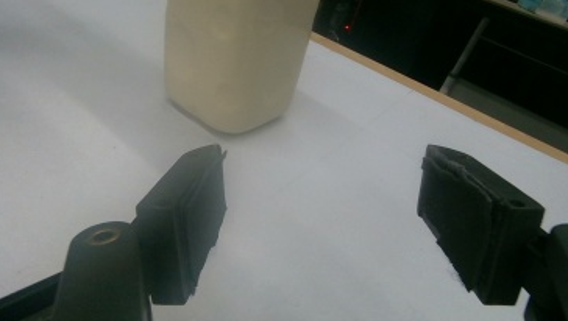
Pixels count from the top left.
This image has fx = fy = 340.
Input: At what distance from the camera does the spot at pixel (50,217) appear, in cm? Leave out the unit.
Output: 17
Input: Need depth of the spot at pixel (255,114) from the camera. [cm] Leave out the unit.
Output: 24
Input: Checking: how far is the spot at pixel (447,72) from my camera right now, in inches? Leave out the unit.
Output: 60
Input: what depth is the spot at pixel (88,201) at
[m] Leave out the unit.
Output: 0.18
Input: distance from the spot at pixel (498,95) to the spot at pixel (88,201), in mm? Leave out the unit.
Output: 1674
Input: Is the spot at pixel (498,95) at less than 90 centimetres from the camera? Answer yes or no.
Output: no
